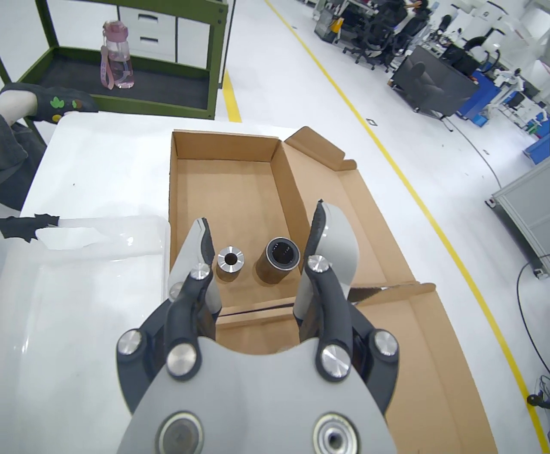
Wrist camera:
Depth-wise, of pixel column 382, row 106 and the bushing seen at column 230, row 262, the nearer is the bushing seen at column 230, row 262.
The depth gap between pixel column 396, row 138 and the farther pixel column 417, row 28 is 0.77 meters.
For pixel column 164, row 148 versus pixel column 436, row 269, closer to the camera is pixel column 164, row 148.
